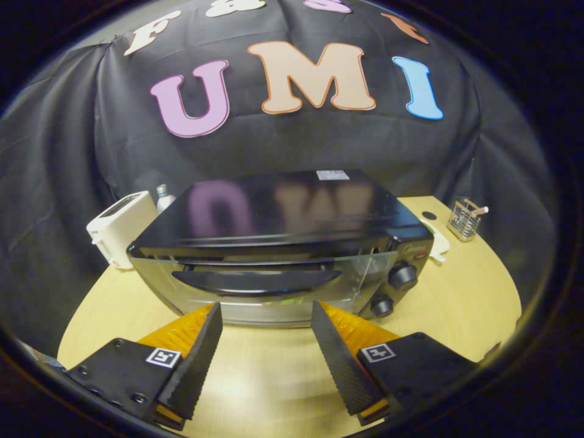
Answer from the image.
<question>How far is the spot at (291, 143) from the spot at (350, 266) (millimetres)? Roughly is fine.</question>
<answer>515 millimetres</answer>
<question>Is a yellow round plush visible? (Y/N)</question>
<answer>N</answer>
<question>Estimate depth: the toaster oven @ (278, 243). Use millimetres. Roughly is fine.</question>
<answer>165 millimetres</answer>
